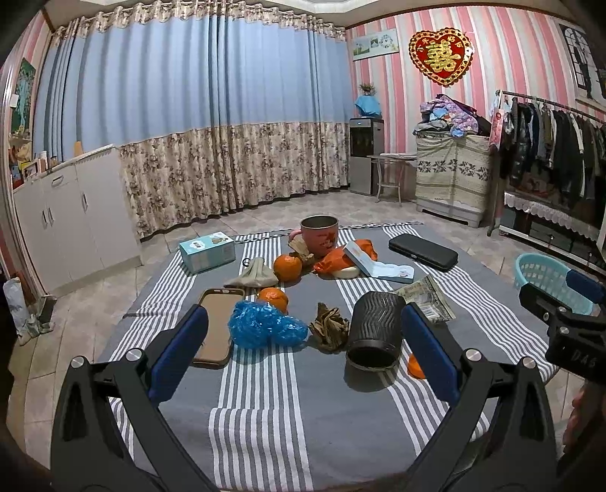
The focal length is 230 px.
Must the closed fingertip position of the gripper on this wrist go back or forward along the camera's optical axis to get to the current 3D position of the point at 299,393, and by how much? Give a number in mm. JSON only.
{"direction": "forward", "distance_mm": 82}

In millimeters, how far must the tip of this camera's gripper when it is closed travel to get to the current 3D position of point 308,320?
207

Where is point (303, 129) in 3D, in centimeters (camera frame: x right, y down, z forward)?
(1.1, -137.6, 267.7)

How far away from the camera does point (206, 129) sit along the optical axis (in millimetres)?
2001

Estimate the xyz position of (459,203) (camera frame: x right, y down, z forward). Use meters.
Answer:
(1.505, -0.360, 1.859)

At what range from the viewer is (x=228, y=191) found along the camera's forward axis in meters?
2.379

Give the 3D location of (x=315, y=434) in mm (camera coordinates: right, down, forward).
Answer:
(12, 184, 164)

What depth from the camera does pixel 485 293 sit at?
1.057ft

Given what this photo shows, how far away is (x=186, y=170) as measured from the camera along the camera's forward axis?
2.042m

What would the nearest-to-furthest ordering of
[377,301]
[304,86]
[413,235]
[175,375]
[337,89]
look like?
[175,375]
[377,301]
[413,235]
[304,86]
[337,89]

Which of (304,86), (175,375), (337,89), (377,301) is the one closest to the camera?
(175,375)

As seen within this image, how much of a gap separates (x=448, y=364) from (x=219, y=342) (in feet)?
0.936

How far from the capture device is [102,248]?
49.00 inches

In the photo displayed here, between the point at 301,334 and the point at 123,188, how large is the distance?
182.7cm

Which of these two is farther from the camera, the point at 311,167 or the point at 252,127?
the point at 311,167

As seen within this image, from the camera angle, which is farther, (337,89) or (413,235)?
(337,89)

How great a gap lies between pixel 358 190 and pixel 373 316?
303.6cm

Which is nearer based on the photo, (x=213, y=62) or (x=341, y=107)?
(x=213, y=62)

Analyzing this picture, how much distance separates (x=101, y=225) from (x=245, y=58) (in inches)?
85.74

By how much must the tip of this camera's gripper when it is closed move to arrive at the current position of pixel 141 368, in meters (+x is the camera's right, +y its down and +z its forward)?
(-0.054, 0.008, -0.075)

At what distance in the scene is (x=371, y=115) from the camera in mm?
2648

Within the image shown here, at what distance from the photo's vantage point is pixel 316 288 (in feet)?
1.283

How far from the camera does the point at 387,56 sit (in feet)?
7.293

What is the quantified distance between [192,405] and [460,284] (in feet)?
1.512

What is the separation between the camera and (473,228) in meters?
1.783

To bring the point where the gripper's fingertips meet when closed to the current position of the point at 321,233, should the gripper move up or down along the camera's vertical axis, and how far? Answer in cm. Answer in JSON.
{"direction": "up", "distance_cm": 4.8}

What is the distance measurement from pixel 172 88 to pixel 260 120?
41.58 inches
